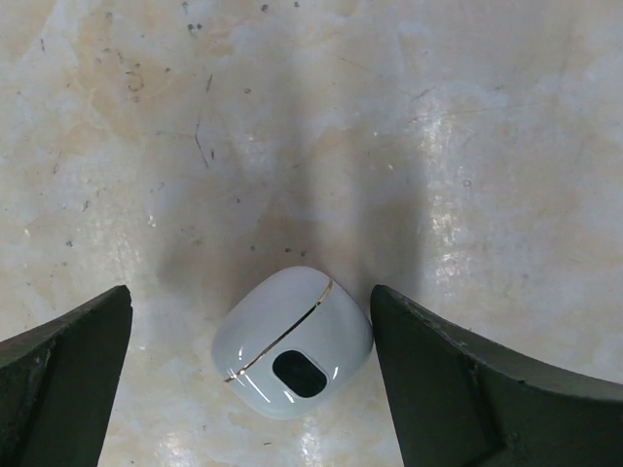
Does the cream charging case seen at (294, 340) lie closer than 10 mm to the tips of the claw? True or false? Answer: false
